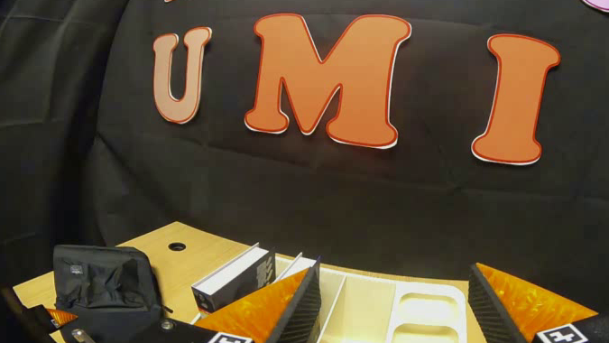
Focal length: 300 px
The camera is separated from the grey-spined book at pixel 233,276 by 34 cm.
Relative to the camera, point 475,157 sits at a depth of 51 cm.
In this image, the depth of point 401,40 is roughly 50 cm.
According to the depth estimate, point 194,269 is 69 cm from the camera.
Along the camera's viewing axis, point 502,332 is 8 cm out.
